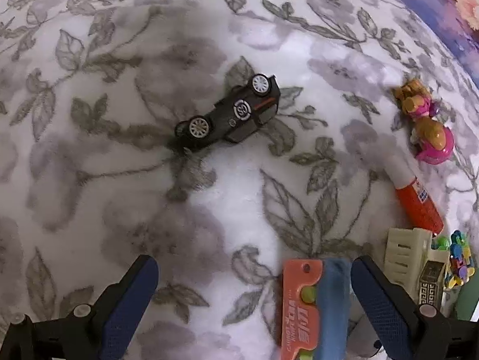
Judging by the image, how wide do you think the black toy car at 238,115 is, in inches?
I'd say 1.0 inches.
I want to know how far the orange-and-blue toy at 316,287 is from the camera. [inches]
About 4.8 inches.
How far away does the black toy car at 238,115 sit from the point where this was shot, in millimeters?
Roughly 131 millimeters from the viewpoint.
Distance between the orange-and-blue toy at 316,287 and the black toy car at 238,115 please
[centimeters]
Roughly 9.9 centimeters in a straight line.
